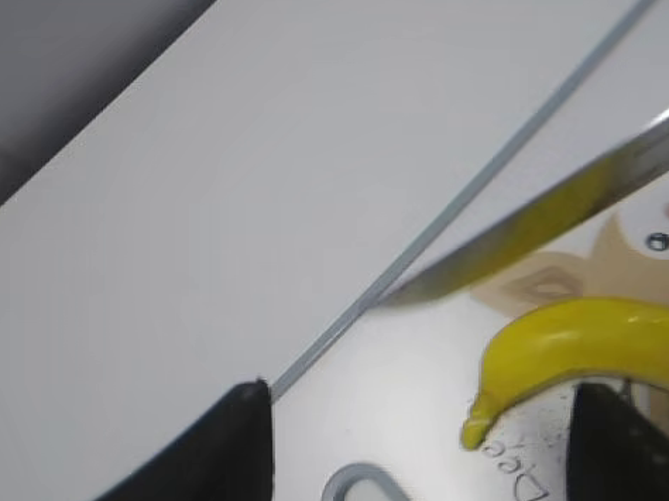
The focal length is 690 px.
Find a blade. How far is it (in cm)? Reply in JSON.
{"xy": [628, 160], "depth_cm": 35.2}
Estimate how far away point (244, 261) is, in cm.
40.1
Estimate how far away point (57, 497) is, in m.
0.393
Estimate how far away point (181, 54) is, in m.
0.455
